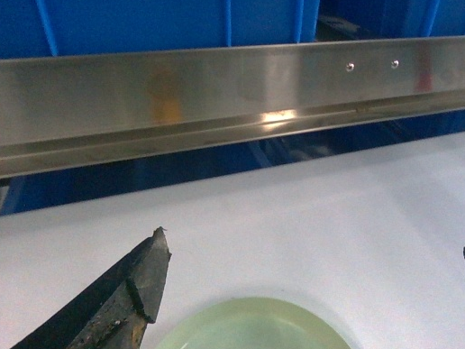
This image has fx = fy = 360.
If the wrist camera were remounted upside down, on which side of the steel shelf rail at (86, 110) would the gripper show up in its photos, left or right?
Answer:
Left
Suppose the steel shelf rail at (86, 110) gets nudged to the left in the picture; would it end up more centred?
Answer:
No
